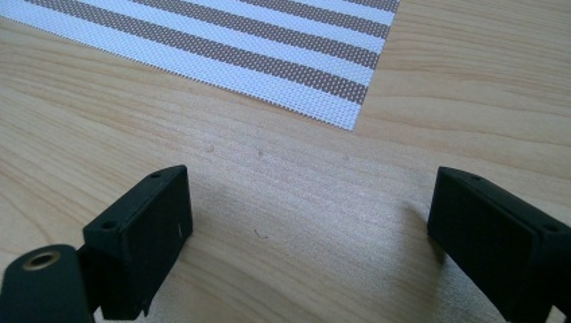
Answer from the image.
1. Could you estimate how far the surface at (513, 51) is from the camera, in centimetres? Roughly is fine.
The surface at (513, 51) sits about 14 cm away.
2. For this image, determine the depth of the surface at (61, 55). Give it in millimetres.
Approximately 143 mm.
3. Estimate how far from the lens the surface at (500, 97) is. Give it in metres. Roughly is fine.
Roughly 0.13 m from the viewpoint.
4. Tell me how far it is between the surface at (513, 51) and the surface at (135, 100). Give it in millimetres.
roughly 182 mm
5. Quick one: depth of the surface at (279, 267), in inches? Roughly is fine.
Around 4 in.
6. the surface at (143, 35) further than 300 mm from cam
no
